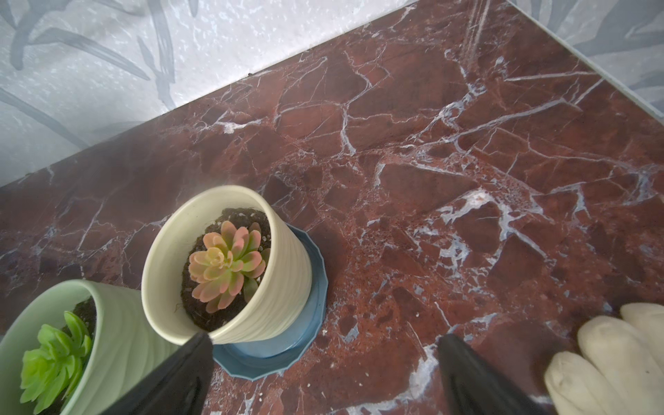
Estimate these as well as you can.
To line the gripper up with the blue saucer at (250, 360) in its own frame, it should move 6.9 centimeters left and 12.5 centimeters down.
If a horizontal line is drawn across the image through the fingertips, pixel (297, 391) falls below it.
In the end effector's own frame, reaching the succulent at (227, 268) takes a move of 7.0 centimeters left, 2.2 centimeters down and 6.8 centimeters forward.
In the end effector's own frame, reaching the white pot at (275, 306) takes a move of 3.5 centimeters left, 3.9 centimeters down and 5.3 centimeters forward.
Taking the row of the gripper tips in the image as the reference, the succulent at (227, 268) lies above it.
